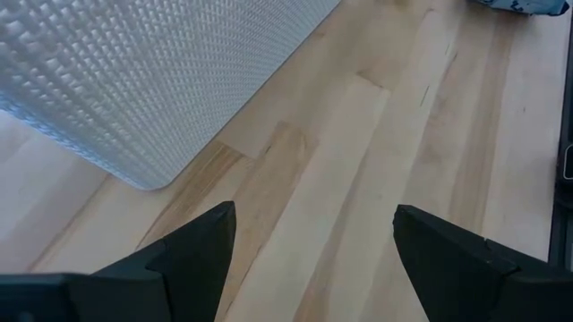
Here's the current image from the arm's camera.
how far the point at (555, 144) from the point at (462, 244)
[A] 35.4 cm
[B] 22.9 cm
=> [A] 35.4 cm
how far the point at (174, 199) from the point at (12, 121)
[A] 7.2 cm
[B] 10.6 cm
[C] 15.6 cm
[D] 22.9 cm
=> [C] 15.6 cm
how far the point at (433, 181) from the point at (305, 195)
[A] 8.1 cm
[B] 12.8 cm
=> [B] 12.8 cm
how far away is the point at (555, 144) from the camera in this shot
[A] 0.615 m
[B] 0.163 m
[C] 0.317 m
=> [C] 0.317 m
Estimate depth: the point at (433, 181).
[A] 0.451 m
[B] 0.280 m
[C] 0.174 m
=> [B] 0.280 m
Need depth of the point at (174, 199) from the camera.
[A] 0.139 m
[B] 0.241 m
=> [B] 0.241 m
